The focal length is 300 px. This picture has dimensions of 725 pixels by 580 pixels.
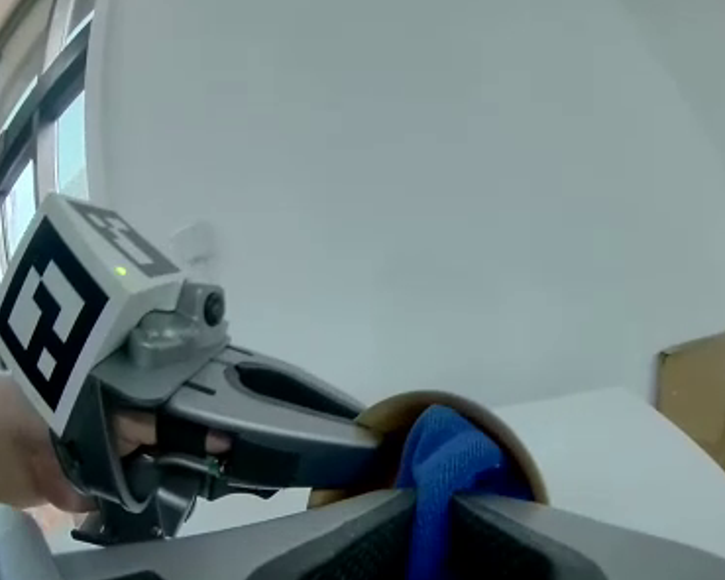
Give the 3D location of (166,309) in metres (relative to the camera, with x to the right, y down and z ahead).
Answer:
(-0.092, 0.006, 0.133)

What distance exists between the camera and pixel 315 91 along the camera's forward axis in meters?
0.627

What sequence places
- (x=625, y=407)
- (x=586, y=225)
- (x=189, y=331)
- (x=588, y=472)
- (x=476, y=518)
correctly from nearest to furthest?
(x=476, y=518) < (x=189, y=331) < (x=588, y=472) < (x=625, y=407) < (x=586, y=225)

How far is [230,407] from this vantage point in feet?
0.374

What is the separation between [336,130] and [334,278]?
0.315 metres

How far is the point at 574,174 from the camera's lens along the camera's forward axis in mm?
520

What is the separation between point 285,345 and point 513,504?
0.688 meters

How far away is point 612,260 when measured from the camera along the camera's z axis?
0.517 m

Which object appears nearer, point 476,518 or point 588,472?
point 476,518

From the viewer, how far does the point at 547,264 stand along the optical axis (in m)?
0.556

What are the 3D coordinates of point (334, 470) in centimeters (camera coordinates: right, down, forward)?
(-1.5, 7.9, 11.8)

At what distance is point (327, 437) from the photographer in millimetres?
120

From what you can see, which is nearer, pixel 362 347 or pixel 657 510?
pixel 657 510

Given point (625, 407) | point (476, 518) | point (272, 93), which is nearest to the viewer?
point (476, 518)

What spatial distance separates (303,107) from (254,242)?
31.6 cm

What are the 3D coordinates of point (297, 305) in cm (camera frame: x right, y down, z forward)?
(-14.9, 3.4, 69.4)

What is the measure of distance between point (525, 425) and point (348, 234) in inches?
20.18

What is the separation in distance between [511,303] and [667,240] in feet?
1.411

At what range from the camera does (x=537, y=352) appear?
22.84 inches

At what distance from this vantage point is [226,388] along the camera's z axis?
127 millimetres

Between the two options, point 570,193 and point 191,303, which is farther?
point 570,193

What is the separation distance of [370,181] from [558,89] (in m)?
0.457

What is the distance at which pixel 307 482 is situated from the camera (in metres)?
0.115
